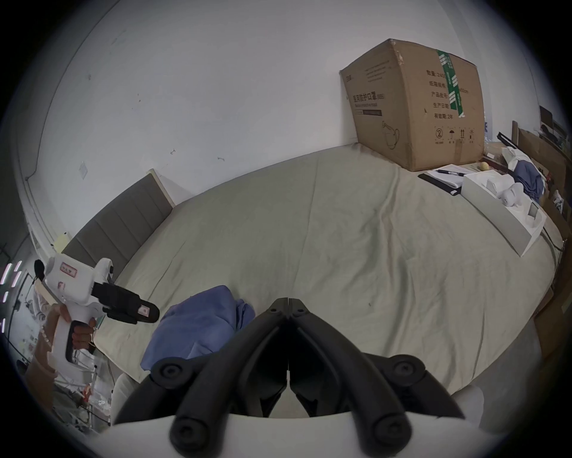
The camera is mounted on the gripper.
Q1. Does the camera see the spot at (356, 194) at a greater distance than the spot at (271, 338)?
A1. Yes.

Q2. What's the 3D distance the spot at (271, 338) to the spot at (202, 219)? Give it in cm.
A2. 76.4

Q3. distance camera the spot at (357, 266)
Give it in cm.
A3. 29.4

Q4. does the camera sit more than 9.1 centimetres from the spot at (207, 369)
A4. No.

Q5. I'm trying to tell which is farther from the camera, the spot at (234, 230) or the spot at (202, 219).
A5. spot at (202, 219)

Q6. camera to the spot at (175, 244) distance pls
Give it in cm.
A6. 62.7

